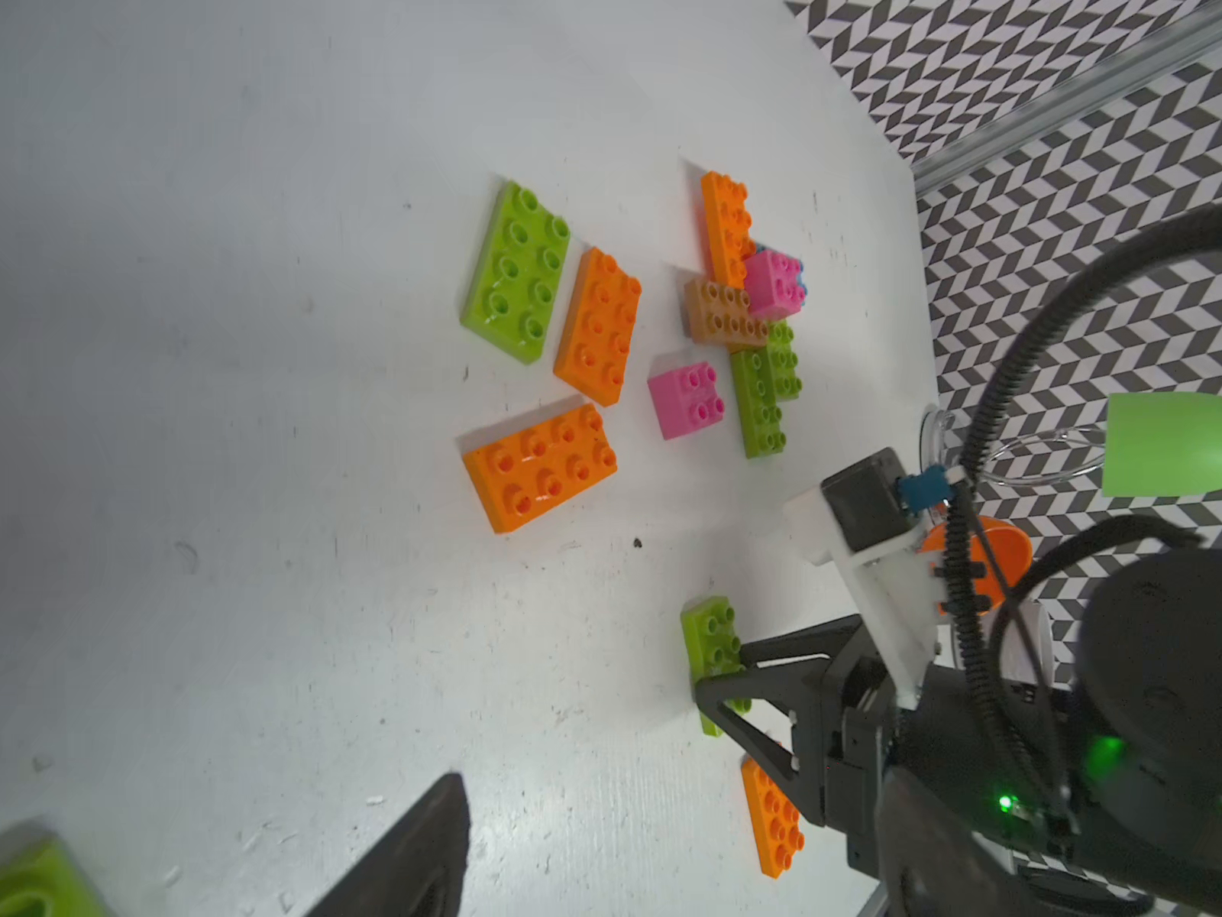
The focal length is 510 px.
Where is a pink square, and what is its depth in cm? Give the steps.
Location: (683, 390)
Opposite edges: (655, 409), (716, 392)
Apparent size = √((716 − 655)² + (409 − 392)²) = 63 px
Actual size ≈ 3.6 cm
Depth = focal length × actual size ÷ apparent size = 510 × 3.6 ÷ 63 = 29.1 cm
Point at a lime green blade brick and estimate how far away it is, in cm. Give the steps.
Location: (521, 262)
Opposite edges: (498, 347), (540, 205)
Apparent size = √((540 − 498)² + (347 − 205)²) = 148 px
Actual size ≈ 6.6 cm
Depth = focal length × actual size ÷ apparent size = 510 × 6.6 ÷ 148 = 22.7 cm
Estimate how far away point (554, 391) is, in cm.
23.3
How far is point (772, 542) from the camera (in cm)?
34.9
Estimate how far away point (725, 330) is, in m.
0.299
